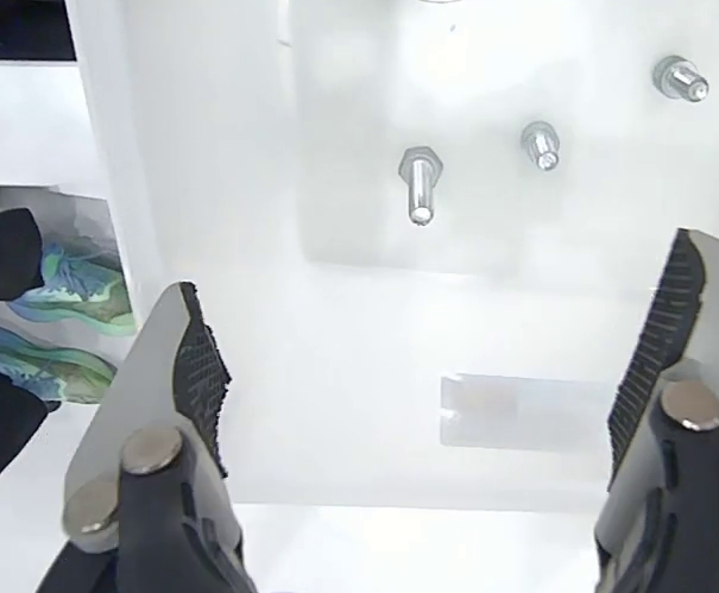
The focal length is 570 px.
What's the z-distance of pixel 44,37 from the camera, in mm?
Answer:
556 mm
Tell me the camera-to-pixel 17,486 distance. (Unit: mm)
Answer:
1503 mm
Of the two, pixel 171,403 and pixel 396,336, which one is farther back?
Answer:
pixel 396,336
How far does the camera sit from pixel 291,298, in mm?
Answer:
243 mm
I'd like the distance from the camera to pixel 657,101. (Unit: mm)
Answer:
175 mm
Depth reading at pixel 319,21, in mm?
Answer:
178 mm
